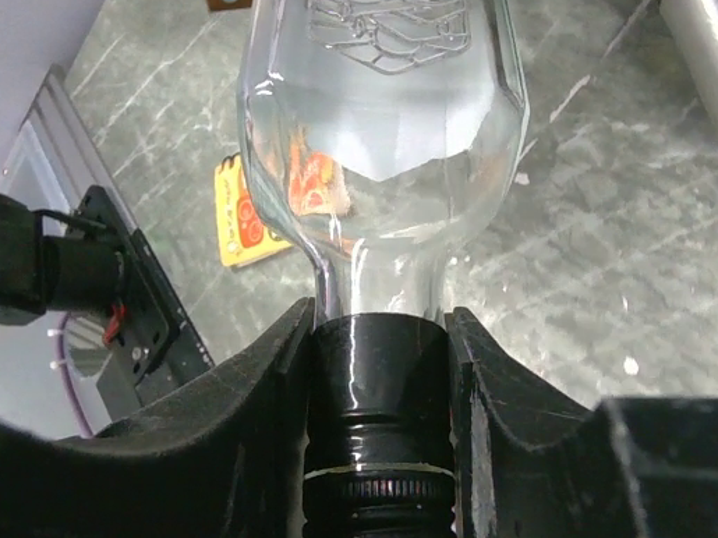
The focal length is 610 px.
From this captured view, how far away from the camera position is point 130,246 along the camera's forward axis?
54.8 cm

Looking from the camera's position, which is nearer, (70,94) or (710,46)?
(710,46)

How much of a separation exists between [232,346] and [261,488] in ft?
1.240

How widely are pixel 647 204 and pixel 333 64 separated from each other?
8.14 inches

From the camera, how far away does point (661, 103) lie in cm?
27.9

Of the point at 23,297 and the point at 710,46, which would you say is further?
the point at 23,297

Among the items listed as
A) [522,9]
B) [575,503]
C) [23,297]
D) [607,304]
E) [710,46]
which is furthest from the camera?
[23,297]

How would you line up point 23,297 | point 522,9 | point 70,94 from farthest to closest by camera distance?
point 70,94 > point 23,297 > point 522,9

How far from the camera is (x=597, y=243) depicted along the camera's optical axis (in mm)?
294

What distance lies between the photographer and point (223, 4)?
0.251 m

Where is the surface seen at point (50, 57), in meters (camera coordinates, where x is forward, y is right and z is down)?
(0.687, -0.340, -0.235)

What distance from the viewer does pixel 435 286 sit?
0.433 ft

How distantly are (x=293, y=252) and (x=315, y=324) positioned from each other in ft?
0.984

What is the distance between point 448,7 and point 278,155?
2.06 inches

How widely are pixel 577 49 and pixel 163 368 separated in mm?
390

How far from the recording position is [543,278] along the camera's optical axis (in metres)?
0.311

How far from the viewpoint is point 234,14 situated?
0.501 m

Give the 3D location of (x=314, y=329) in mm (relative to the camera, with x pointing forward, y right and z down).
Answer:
(132, -9, 13)

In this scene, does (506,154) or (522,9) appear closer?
(506,154)

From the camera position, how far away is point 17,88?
693mm

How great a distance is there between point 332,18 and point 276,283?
12.31 inches

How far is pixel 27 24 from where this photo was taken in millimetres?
650

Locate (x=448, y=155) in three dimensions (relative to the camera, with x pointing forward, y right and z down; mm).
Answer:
(131, 20, -25)
